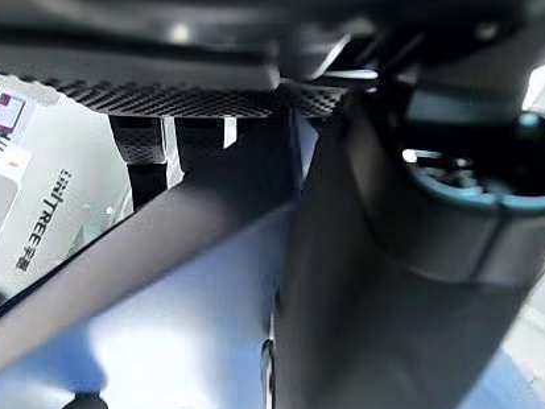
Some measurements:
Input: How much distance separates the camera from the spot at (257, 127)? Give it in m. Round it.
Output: 0.10 m.
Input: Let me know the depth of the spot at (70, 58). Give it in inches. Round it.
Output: 2 in.
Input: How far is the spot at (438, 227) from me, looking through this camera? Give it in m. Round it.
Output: 0.05 m.
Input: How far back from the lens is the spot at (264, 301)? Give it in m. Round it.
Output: 0.10 m.
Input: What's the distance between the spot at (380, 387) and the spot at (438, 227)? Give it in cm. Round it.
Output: 3 cm.
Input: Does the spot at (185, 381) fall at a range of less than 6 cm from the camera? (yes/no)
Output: No.
